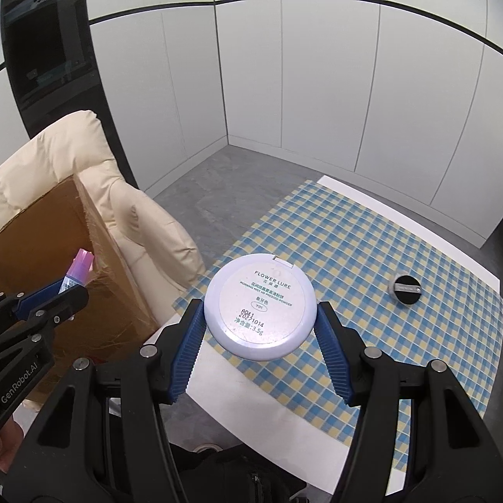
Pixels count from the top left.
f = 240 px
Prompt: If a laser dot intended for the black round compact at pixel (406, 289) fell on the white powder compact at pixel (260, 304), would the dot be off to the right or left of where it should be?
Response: Left.

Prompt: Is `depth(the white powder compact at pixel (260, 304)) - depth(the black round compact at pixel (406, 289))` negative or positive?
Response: Negative.

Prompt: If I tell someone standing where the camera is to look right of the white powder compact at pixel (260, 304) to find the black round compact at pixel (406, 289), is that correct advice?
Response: Yes.

